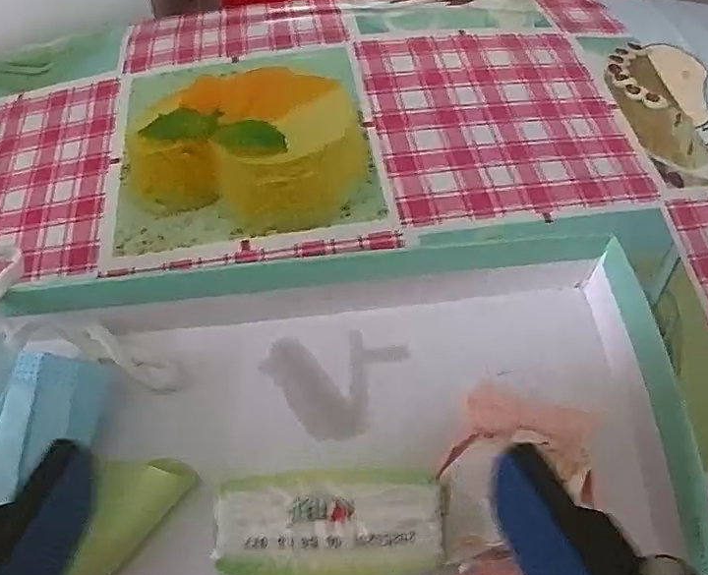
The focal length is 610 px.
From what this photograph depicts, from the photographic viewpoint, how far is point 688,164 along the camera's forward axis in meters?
0.258

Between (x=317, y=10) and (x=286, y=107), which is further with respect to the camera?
(x=317, y=10)

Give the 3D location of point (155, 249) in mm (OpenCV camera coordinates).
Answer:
(-79, -15, 233)

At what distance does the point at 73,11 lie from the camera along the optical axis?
34.0 cm

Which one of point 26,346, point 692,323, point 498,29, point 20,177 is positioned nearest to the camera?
point 26,346

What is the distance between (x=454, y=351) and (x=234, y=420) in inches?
3.07

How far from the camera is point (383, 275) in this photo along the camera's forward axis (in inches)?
8.05

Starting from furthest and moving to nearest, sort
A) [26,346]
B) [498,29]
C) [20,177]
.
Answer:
1. [498,29]
2. [20,177]
3. [26,346]

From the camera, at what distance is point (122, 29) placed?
0.312 meters

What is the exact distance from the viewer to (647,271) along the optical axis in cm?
22.6

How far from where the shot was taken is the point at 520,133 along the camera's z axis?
26.6 cm

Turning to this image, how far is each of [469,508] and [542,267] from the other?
95mm

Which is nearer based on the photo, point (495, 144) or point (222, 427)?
point (222, 427)

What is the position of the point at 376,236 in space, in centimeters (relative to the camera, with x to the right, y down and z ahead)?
(0.9, -2.0, 23.6)

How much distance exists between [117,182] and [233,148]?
54 mm

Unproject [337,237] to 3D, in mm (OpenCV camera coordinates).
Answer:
(-6, -19, 235)

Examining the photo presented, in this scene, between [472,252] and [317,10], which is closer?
[472,252]

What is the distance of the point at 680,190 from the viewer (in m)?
0.249

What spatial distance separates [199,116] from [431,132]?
0.356ft

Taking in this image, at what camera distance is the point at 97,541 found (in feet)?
0.535

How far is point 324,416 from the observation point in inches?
7.64

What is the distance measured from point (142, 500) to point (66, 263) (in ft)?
0.359

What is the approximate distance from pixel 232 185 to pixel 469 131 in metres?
0.110
